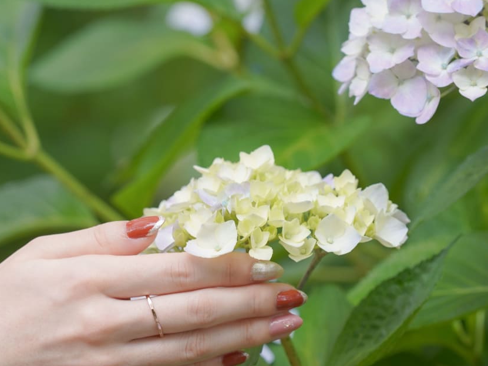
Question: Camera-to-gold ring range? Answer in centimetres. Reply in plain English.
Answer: 48.7 cm or so.

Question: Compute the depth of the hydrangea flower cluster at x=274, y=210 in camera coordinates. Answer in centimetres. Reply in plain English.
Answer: Estimated at 49.0 cm.

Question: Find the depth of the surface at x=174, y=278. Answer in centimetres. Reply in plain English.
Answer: Approximately 48.8 cm.

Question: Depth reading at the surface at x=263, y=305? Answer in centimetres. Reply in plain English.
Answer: Depth: 49.4 cm.

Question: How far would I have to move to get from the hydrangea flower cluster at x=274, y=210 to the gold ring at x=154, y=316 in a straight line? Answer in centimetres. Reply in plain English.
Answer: About 6.6 cm.

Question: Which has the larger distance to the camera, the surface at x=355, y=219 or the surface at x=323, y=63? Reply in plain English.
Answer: Probably the surface at x=323, y=63.

